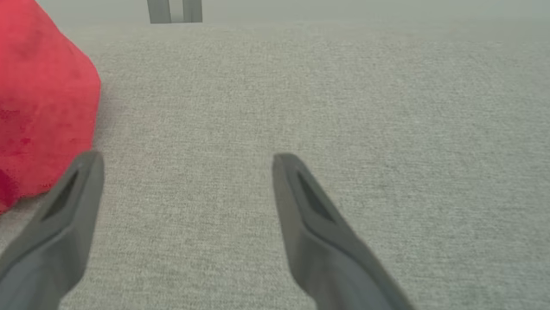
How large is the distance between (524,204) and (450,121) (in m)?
0.07

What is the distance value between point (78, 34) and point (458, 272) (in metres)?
0.37

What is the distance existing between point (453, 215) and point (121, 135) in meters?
0.19

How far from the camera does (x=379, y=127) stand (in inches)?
11.23

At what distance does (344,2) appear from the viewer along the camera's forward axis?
0.72 meters

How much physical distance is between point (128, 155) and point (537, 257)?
8.16 inches

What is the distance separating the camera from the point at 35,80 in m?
0.21

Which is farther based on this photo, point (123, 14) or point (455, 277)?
point (123, 14)

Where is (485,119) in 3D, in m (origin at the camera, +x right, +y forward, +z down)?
(0.129, 0.302, -0.023)

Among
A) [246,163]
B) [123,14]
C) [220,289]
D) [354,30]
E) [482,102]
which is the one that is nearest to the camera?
[220,289]

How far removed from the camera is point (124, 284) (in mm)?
186

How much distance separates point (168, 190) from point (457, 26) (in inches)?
13.30

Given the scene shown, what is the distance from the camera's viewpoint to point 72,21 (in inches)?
27.66

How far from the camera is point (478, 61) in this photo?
0.37 meters

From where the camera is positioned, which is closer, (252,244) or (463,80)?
(252,244)

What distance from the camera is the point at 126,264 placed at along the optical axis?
193mm

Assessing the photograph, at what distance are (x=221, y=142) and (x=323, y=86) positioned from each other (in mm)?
98

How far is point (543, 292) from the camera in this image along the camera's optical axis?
8.20 inches

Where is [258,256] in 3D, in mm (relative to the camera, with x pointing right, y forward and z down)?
(-8, 205, 47)

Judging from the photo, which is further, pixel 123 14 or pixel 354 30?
pixel 123 14

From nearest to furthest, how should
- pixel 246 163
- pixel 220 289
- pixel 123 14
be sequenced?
pixel 220 289
pixel 246 163
pixel 123 14

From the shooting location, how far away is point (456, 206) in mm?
240

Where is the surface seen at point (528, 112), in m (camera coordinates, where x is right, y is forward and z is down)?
(0.159, 0.314, -0.028)
